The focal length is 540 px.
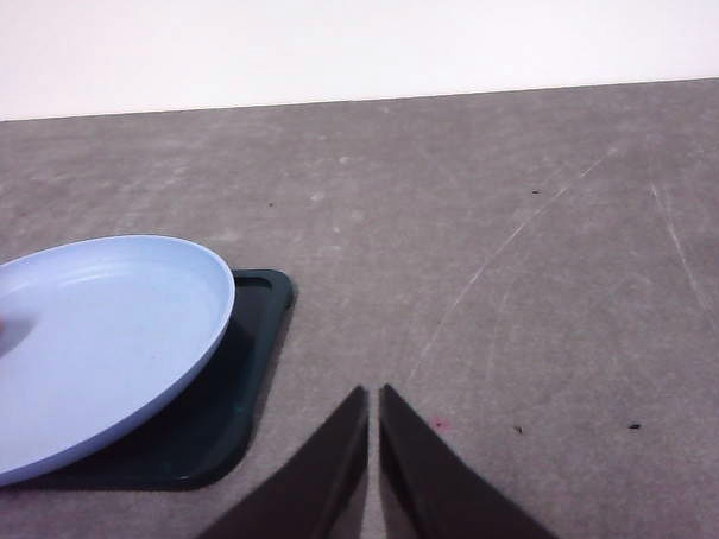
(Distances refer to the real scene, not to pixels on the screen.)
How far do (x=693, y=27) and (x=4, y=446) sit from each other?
2.504 feet

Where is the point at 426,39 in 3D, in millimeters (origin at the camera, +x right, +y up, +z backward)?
(81, 279, -654)

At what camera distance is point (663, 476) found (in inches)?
8.81

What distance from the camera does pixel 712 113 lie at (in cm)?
56.5

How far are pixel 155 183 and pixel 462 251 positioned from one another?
31.7 cm

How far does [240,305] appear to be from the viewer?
344 millimetres

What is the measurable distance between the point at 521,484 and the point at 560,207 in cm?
25.9

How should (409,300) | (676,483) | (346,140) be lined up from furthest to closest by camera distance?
(346,140), (409,300), (676,483)

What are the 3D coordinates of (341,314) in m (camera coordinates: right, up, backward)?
(-0.011, -0.028, -0.335)

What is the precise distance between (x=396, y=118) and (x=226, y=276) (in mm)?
382

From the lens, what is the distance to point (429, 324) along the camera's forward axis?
0.319 meters

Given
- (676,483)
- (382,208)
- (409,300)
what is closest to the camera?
(676,483)

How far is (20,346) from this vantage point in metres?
0.320

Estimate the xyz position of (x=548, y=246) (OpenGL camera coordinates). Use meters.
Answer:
(0.134, 0.016, -0.379)

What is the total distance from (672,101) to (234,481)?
0.619m

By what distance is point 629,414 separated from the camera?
252 mm

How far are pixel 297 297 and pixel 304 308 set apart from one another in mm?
14

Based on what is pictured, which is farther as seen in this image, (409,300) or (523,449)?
(409,300)

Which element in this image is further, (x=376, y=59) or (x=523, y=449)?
(x=376, y=59)

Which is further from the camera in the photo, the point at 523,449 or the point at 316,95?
the point at 316,95

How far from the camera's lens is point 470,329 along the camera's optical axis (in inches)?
12.31

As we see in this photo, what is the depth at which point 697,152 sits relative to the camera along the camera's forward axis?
1.600 feet

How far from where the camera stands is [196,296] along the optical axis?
337mm
